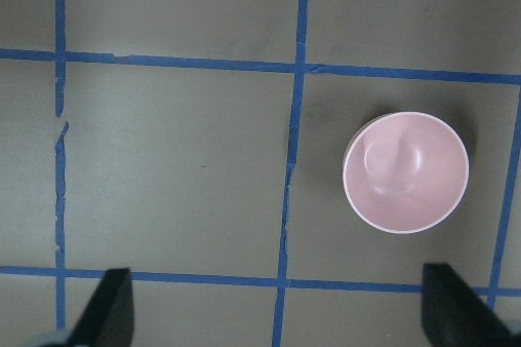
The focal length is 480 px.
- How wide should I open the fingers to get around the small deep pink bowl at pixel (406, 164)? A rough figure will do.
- Approx. 12 cm.
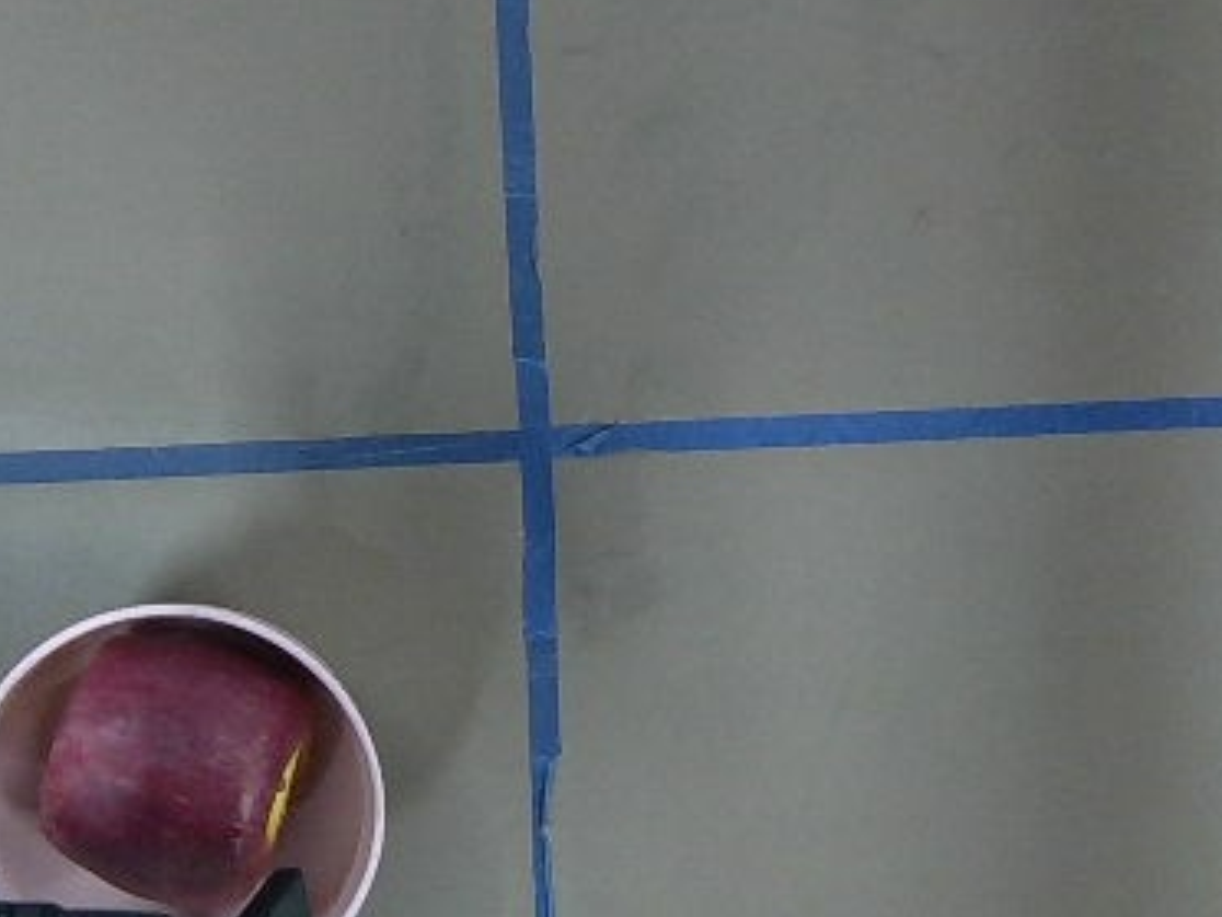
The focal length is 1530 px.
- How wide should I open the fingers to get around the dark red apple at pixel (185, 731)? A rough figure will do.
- Approx. 6 cm.
